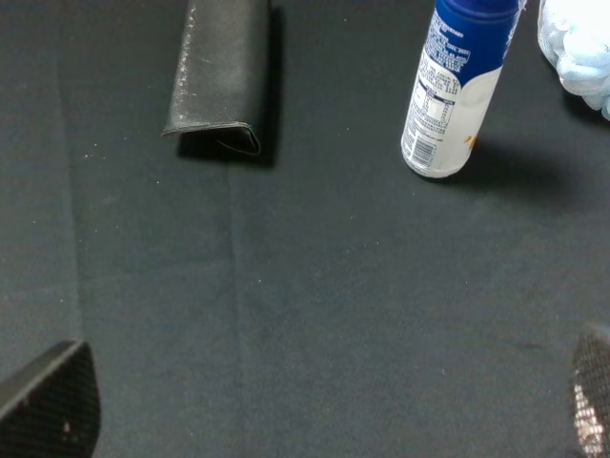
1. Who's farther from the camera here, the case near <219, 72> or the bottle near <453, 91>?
case
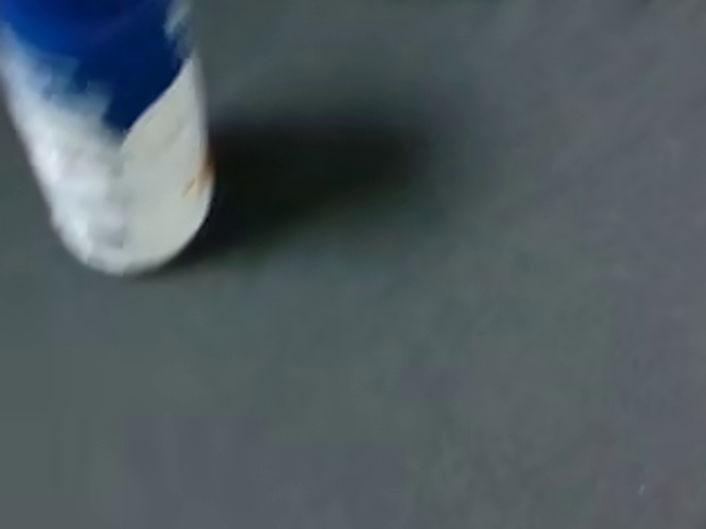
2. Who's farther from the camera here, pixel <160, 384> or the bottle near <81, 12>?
pixel <160, 384>
